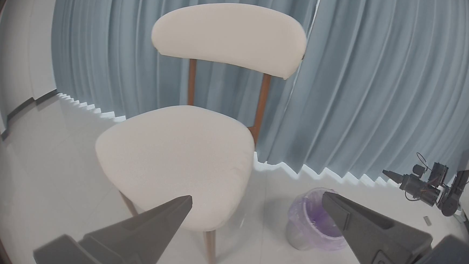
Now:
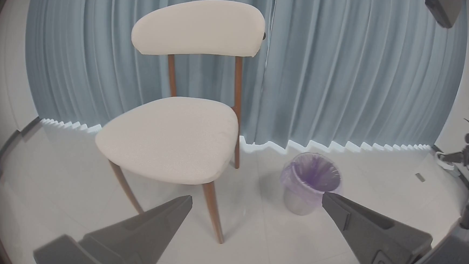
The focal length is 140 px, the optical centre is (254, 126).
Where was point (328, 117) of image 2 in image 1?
[348, 147]
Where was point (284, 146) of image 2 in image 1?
[297, 170]
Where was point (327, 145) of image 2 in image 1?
[342, 175]
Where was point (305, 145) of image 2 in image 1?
[319, 172]
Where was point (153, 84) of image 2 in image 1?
[172, 83]
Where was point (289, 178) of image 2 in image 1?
[298, 215]
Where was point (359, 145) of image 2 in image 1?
[374, 179]
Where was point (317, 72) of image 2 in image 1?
[347, 99]
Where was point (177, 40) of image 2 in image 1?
[200, 45]
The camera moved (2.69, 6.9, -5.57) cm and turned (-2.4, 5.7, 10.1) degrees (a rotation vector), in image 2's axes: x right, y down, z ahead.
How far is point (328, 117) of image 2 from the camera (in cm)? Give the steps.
Same point in image 1: (348, 147)
Lens distortion: too large to triangulate
Depth ≈ 96.8 cm
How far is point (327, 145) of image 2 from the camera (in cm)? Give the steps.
Same point in image 1: (342, 175)
Lens distortion: too large to triangulate
Depth ≈ 104.3 cm
